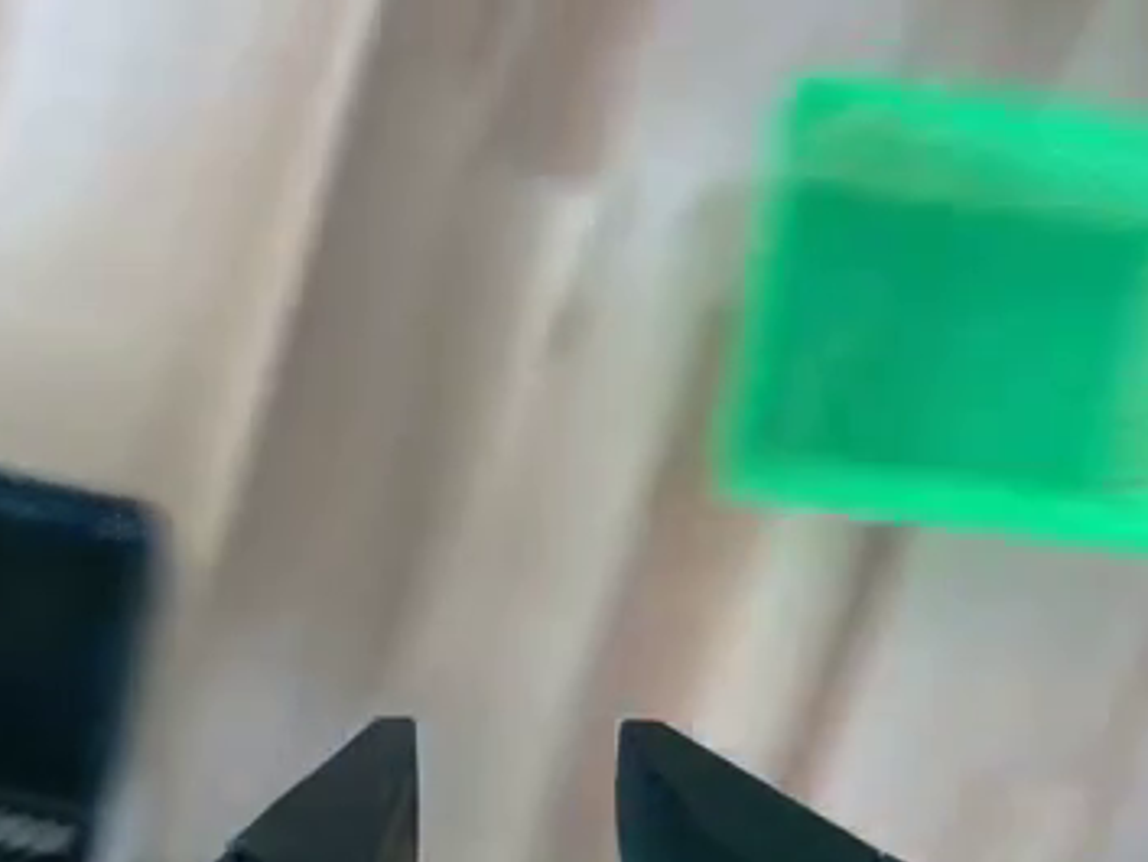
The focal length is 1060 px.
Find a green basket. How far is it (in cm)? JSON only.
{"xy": [1042, 268], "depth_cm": 33.5}
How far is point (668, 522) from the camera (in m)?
0.34
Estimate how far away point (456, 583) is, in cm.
34.7
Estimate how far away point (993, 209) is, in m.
0.33
